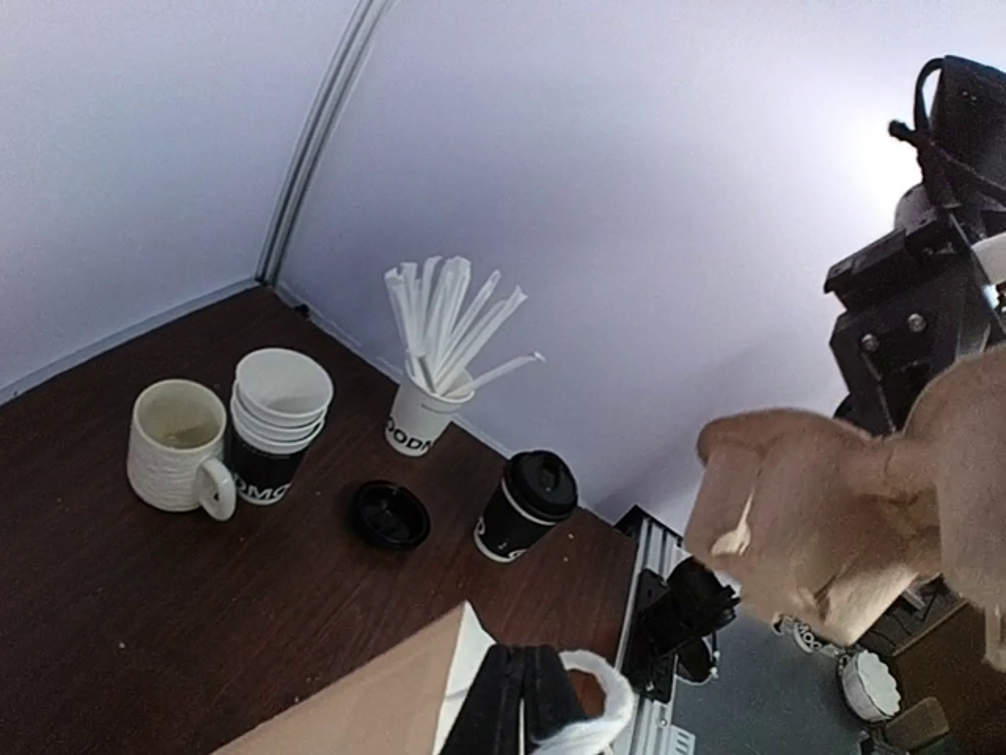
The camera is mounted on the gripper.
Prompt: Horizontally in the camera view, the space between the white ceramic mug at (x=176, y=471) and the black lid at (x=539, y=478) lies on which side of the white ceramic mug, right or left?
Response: right

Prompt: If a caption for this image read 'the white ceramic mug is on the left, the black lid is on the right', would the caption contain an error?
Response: no

